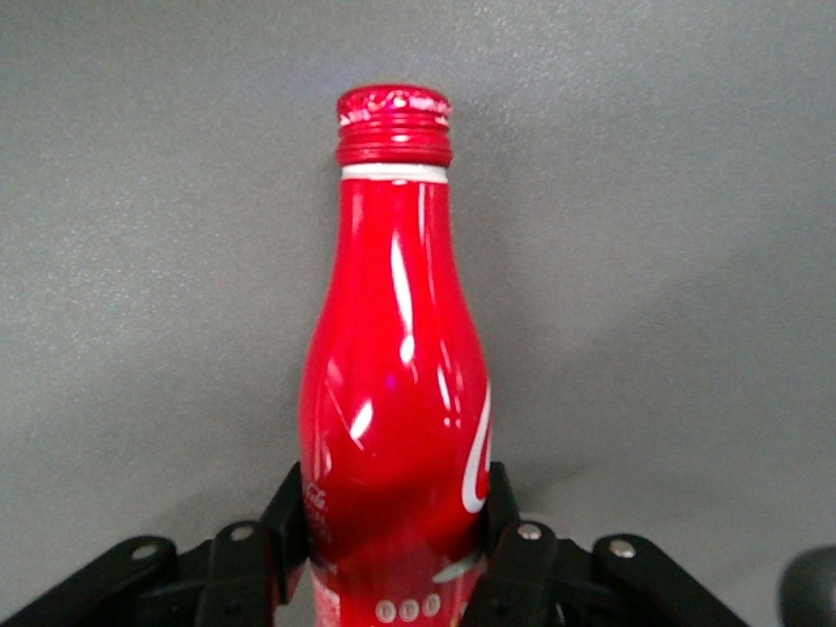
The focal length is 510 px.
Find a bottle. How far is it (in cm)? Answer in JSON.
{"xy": [396, 391], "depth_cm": 11.1}
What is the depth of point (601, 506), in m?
0.168
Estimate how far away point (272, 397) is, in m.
0.157
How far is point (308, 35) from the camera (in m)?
0.139
